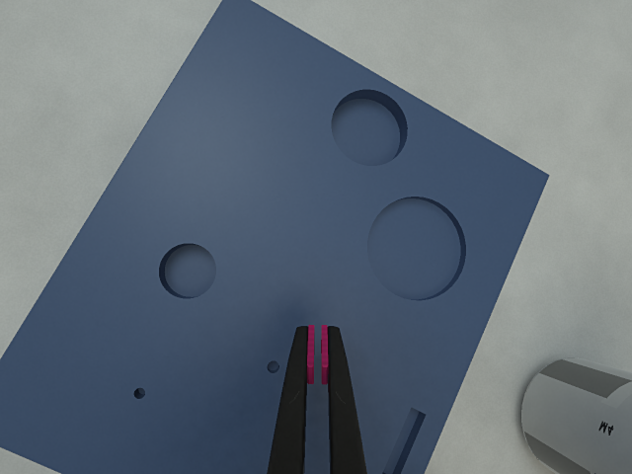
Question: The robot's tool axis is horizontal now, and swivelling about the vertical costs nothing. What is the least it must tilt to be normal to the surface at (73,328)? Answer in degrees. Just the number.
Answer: 90

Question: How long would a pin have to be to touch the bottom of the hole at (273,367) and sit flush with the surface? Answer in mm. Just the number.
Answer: 4

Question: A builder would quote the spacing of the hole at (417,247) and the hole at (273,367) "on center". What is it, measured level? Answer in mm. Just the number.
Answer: 78

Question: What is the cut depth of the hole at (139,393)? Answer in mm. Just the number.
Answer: 5

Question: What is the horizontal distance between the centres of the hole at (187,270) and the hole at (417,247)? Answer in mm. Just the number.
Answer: 96

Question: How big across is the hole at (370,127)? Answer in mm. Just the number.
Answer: 35

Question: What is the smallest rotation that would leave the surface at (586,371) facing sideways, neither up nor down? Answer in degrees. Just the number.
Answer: 0

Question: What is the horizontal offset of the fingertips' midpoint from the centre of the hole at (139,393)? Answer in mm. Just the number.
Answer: 68

